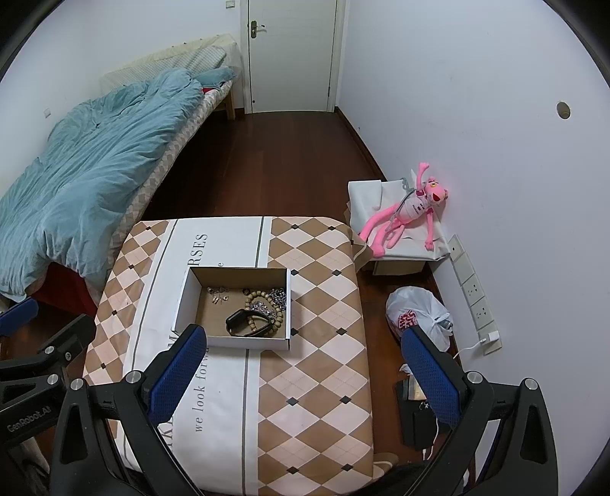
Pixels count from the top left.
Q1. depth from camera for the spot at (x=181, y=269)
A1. 44.8 cm

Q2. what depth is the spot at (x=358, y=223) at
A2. 92.9 cm

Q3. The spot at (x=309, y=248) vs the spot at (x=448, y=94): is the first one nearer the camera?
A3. Yep

